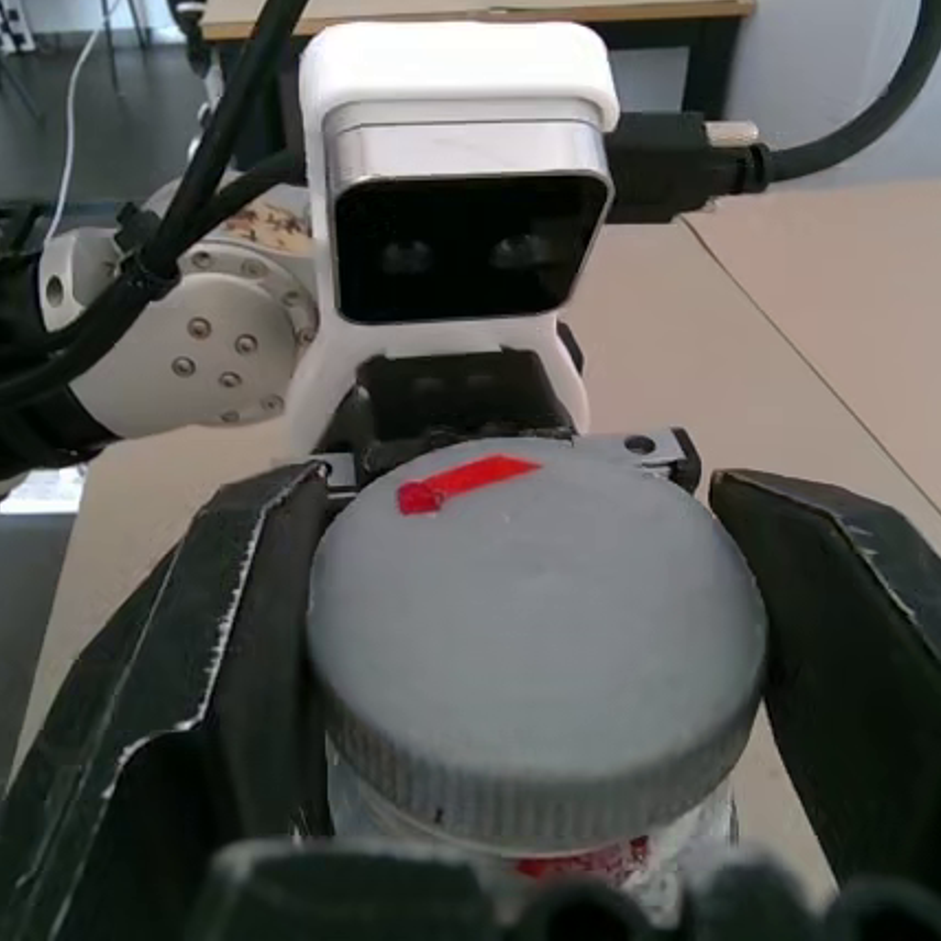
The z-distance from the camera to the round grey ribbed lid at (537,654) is 3.2in.
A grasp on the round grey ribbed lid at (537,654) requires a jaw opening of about 1.7in.
